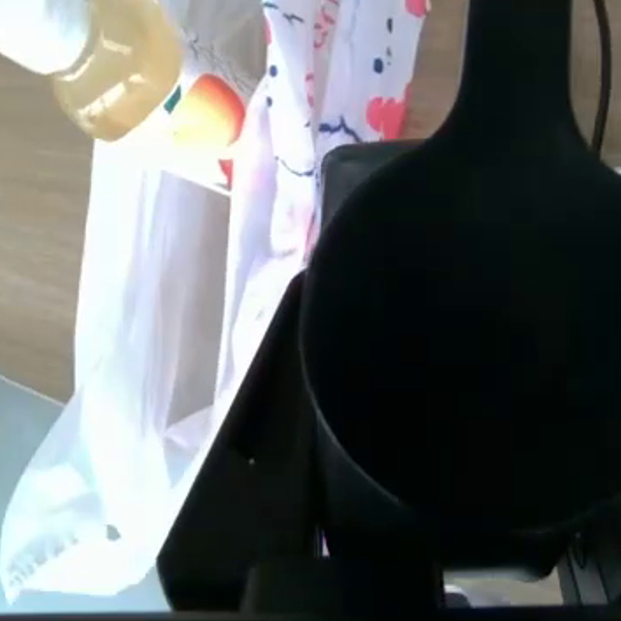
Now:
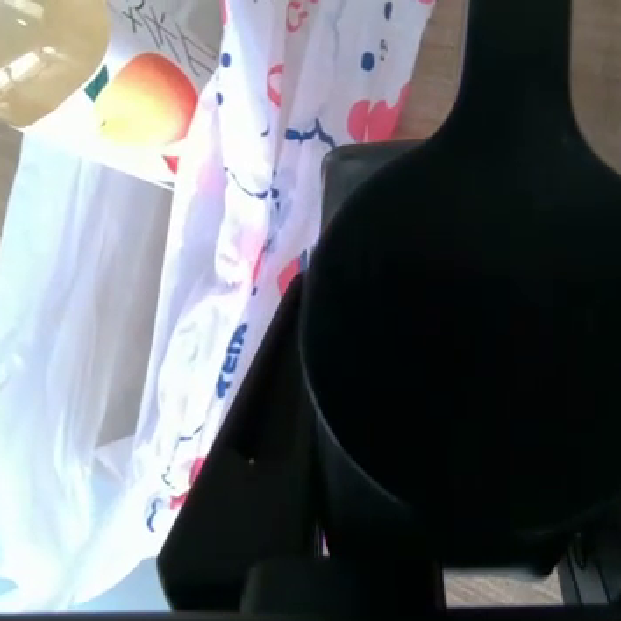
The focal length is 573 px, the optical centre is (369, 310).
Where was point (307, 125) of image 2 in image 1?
[335, 120]
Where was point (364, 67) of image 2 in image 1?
[375, 70]
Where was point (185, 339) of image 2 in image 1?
[252, 301]
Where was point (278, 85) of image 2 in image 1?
[311, 89]
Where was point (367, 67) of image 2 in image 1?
[378, 70]
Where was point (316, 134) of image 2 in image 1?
[342, 127]
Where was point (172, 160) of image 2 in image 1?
[226, 163]
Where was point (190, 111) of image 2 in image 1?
[240, 119]
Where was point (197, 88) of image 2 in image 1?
[244, 101]
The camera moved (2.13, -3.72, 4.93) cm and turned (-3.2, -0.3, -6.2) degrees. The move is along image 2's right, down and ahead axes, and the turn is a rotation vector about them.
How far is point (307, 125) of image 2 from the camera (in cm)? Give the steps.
Match in image 1: (335, 120)
Lens distortion: small
With the camera's turn undone = (335, 120) rotated by (3.2, 0.3, 6.2) degrees = (360, 81)
Disparity in x = 360 − 307 = 53 px
Pixels from centre = 360 − 369 = -9 px
Depth = (focal length × move right − pixels from centre × move ahead) ÷ disparity = (573 × 2.13 − (-9) × 4.93) ÷ 53 = (1220.49 − (-44.37)) ÷ 53 = 1264.86 ÷ 53 = 23.9 cm
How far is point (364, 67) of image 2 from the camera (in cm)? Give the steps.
Match in image 1: (375, 70)
Lens distortion: small
With the camera's turn undone = (375, 70) rotated by (3.2, 0.3, 6.2) degrees = (406, 34)
Disparity in x = 406 − 364 = 42 px
Pixels from centre = 406 − 369 = 37 px
Depth = (focal length × move right − pixels from centre × move ahead) ÷ disparity = (573 × 2.13 − 37 × 4.93) ÷ 42 = (1220.49 − 182.41) ÷ 42 = 1038.08 ÷ 42 = 24.7 cm
